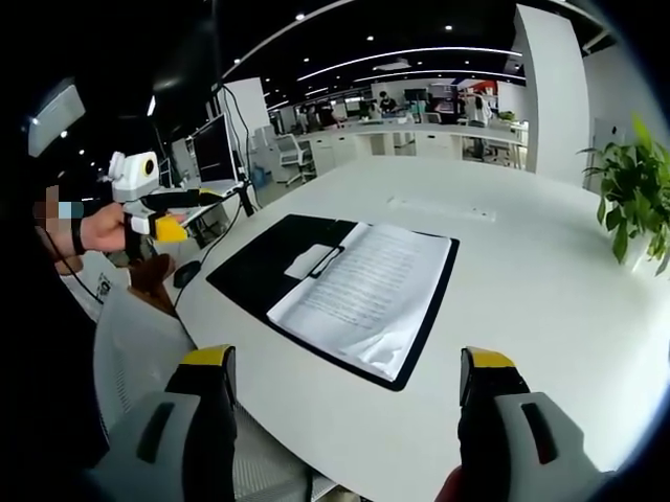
- So how far away from us is the point at (232, 86) in this picture?
Options: 313.9 inches | 196.7 inches | 123.3 inches
- 123.3 inches
- camera to the point at (341, 172) distance pls
Options: 37.9 inches | 13.1 inches | 22.3 inches
- 37.9 inches
- nearer the camera? the point at (388, 314) or the point at (273, 400)
Options: the point at (388, 314) | the point at (273, 400)
- the point at (273, 400)
- Depth of the point at (402, 226) from the viewer?
Options: 18.9 inches | 9.9 inches
- 18.9 inches
- For this image, determine the depth of the point at (386, 374).
Options: 2.1 inches | 4.2 inches | 17.6 inches | 8.6 inches
- 8.6 inches
- Let me know the depth of the point at (317, 114).
Options: 245.8 inches | 174.1 inches | 347.0 inches
- 174.1 inches
- I need the actual distance from the point at (317, 114) to the point at (232, 86), not the on-screen one.
Options: 21.6 inches | 83.7 inches | 164.7 inches | 42.5 inches
- 83.7 inches
